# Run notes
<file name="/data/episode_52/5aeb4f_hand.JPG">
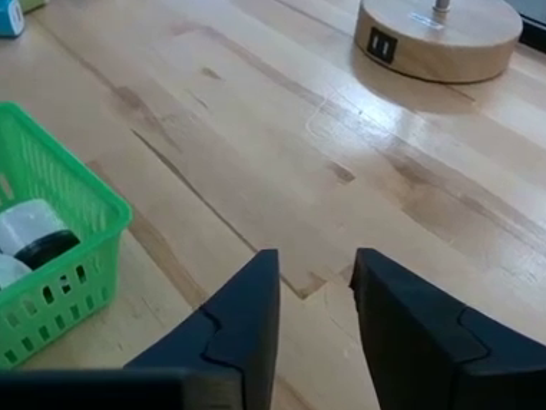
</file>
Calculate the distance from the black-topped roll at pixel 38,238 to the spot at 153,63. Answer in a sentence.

The Euclidean distance from the black-topped roll at pixel 38,238 to the spot at 153,63 measures 21.1 cm.

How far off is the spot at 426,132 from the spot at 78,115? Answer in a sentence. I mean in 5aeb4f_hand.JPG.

The distance of the spot at 78,115 from the spot at 426,132 is about 24.4 cm.

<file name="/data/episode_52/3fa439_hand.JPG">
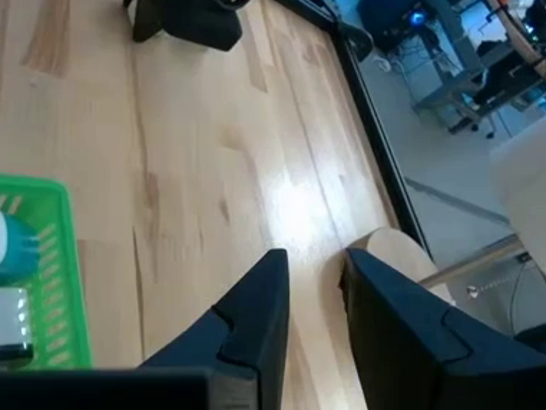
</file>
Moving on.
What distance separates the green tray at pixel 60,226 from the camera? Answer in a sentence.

The z-distance from the camera to the green tray at pixel 60,226 is 23.0 cm.

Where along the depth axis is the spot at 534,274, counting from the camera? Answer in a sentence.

The estimated depth of the spot at 534,274 from the camera is 316.5 cm.

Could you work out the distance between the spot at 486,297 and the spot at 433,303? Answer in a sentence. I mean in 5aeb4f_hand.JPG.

Between the spot at 486,297 and the spot at 433,303, the distance is 18.1 cm.

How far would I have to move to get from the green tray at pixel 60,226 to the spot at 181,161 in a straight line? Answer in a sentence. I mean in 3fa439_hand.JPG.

The estimated distance from the spot at 181,161 to the green tray at pixel 60,226 is 16.2 cm.

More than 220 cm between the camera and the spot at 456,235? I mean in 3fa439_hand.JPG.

Yes

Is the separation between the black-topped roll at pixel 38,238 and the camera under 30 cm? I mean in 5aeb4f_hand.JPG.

Yes

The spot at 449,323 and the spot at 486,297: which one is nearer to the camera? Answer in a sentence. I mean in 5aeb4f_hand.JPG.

The spot at 449,323 and the spot at 486,297 differ in depth, and the closer of them is the spot at 449,323.

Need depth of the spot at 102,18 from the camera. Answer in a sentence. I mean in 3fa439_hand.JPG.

The z-distance from the camera to the spot at 102,18 is 40.2 cm.

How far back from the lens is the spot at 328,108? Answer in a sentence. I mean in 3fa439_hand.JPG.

Seen from the camera, the spot at 328,108 lies at a depth of 61.0 cm.

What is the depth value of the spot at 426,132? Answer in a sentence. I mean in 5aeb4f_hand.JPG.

The range from the camera to the spot at 426,132 is 33.0 cm.

